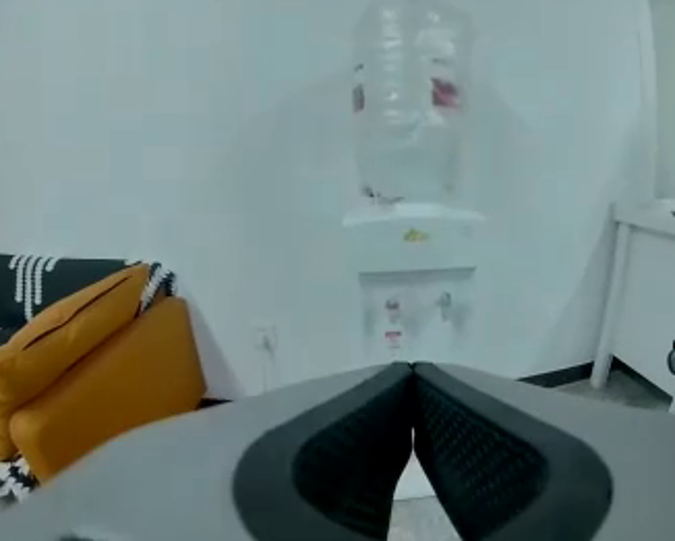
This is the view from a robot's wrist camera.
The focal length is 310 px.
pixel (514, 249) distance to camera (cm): 95.1
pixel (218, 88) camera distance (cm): 87.0
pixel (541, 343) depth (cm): 106.6
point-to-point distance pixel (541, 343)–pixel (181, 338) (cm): 131.3
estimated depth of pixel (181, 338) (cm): 106.8
